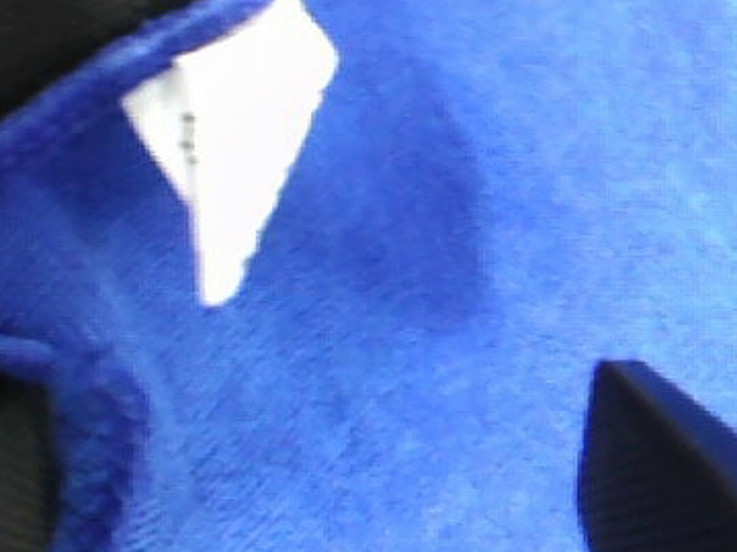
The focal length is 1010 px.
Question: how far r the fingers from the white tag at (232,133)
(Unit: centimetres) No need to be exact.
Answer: 4 cm.

